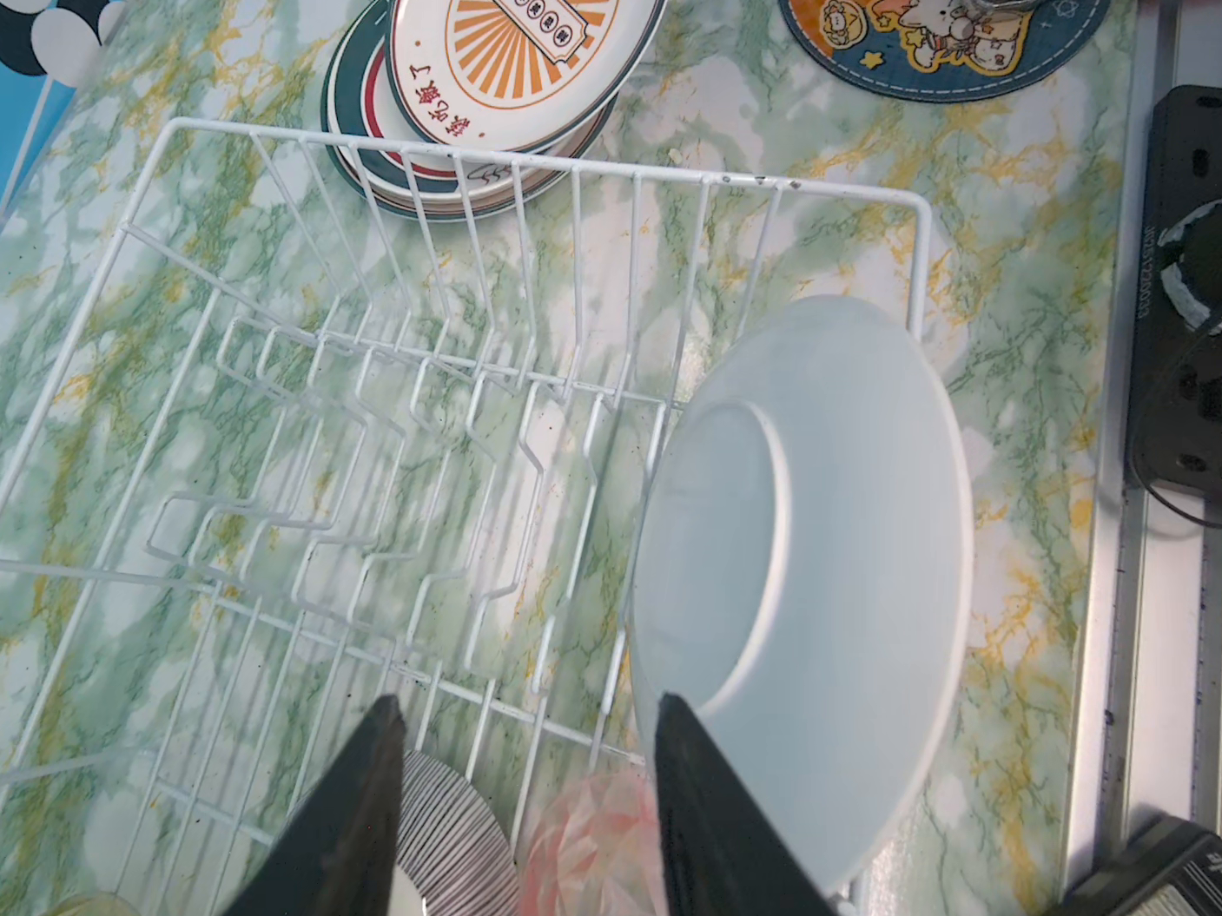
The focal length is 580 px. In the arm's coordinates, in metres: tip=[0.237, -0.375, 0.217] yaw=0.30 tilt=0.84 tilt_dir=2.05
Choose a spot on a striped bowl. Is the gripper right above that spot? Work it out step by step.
Striped bowl: at (454, 818)
Where the gripper would land: (603, 655)
Gap right in the picture ≈ -0.060 m
Gap up in the picture ≈ -0.055 m
Picture right, in the arm's axes = (cos(yaw), sin(yaw)) = (cos(0.30), sin(0.30)) = (0.955, 0.296)
Picture up, in the arm's axes = (-sin(yaw), cos(yaw)) = (-0.296, 0.955)
Move = gap right · picture right + gap up · picture up = -0.060 · (0.955, 0.296) + (-0.055) · (-0.296, 0.955) = (-0.041, -0.070) m
New position = tip + move = (0.237, -0.375) + (-0.041, -0.070) = (0.196, -0.445) m
Length of the move = √((-0.041)² + (-0.070)²) = 0.081 m
Lined up (within 0.02 m)? 0.081 ≥ 0.02, so no
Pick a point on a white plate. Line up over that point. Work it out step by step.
White plate: at (828, 557)
Where the gripper would land: (603, 655)
Gap right in the picture ≈ 0.066 m
Gap up in the picture ≈ 0.028 m
Picture right, in the arm's axes = (cos(yaw), sin(yaw)) = (cos(0.30), sin(0.30)) = (0.955, 0.296)
Picture up, in the arm's axes = (-sin(yaw), cos(yaw)) = (-0.296, 0.955)
Move = gap right · picture right + gap up · picture up = 0.066 · (0.955, 0.296) + 0.028 · (-0.296, 0.955) = (0.055, 0.046) m
New position = tip + move = (0.237, -0.375) + (0.055, 0.046) = (0.292, -0.329) m
Length of the move = √(0.055² + 0.046²) = 0.072 m
Lined up to begin with (within 0.02 m)? 0.072 ≥ 0.02, so no
